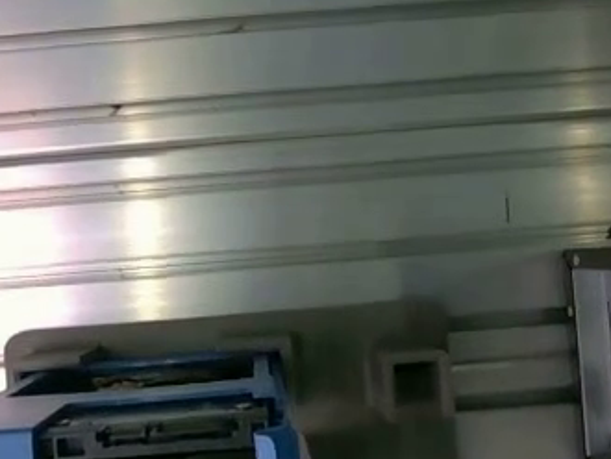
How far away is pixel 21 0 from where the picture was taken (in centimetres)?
36.8

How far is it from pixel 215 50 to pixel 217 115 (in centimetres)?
3.3

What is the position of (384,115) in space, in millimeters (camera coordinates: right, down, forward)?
(39, -58, 377)

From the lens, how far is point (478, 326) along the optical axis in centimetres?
37.7

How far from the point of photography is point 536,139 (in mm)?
381

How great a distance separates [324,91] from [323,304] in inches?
4.25

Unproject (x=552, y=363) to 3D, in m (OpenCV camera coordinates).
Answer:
(0.123, 0.067, 0.378)

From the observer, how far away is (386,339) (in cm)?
36.8

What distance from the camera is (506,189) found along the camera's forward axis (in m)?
0.38

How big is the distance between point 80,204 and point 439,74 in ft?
0.64

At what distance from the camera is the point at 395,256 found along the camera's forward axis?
0.38 metres

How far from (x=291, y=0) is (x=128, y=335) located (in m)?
0.19

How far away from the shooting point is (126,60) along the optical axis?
370 mm

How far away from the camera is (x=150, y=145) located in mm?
370

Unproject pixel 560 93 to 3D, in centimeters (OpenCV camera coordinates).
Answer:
(12.9, -6.9, 38.3)

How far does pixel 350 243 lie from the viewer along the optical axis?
374 mm

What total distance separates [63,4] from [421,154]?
199mm

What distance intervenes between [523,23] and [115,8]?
0.21 metres
